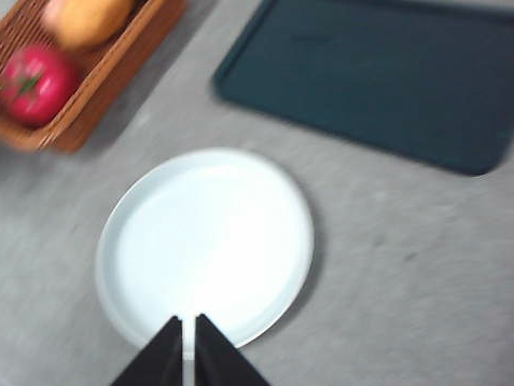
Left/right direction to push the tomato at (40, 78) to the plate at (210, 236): right.
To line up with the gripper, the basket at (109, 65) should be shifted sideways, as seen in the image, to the right.
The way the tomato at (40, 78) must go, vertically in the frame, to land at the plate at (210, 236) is down.
